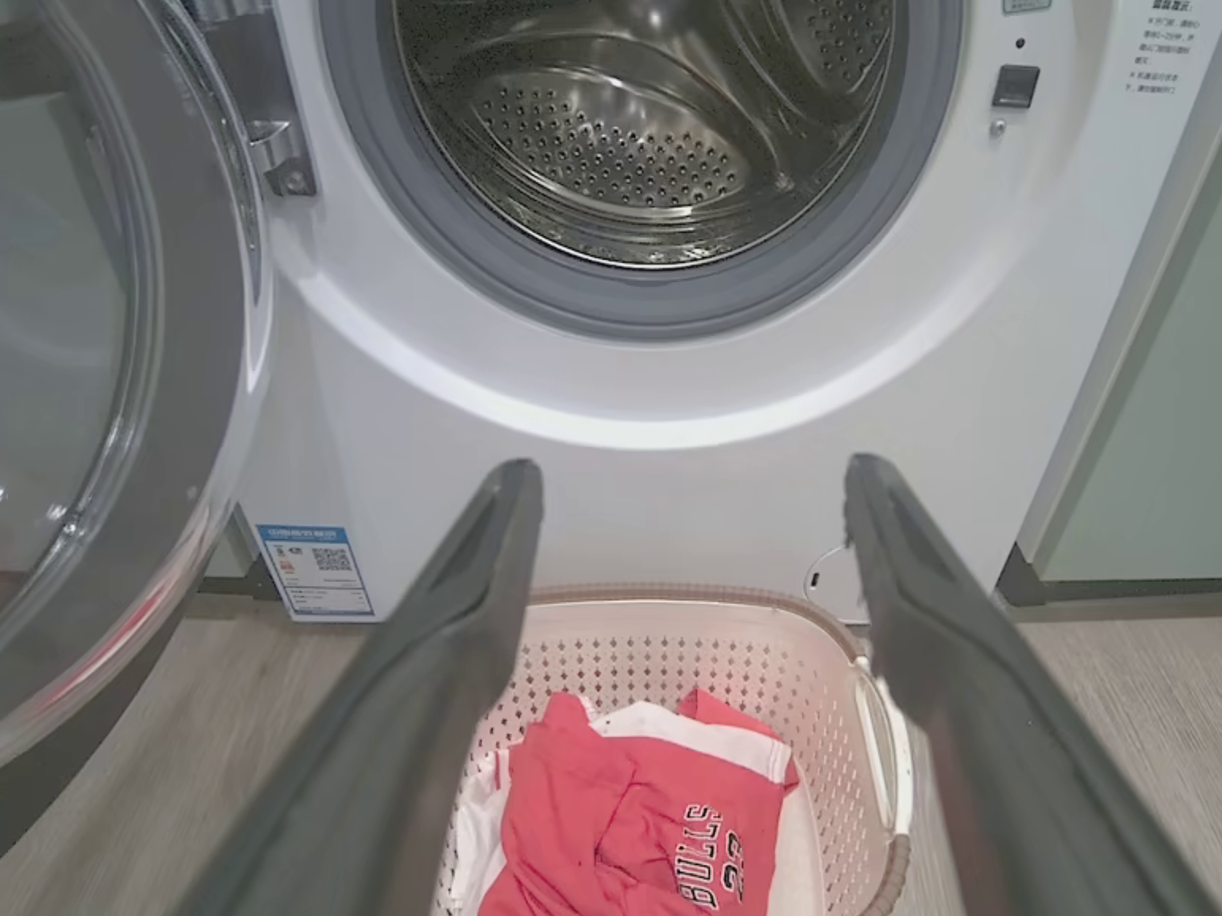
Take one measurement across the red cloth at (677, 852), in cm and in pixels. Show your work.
Physical span ≈ 17.5 cm
Opposite edges: (505, 816), (772, 873)
Apparent span = √((772 − 505)² + (873 − 816)²) = 273 px
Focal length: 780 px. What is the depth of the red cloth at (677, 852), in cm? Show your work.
Distance from the camera = focal length × physical span ÷ apparent span = 780 × 17.5 ÷ 273 = 50.0 cm
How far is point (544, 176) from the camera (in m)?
0.46
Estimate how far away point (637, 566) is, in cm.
63.4
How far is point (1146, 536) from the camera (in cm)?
64.3
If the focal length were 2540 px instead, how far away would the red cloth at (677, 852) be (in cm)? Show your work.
Distance from the camera = focal length × physical span ÷ apparent span = 2540 × 17.5 ÷ 273 = 162.8 cm
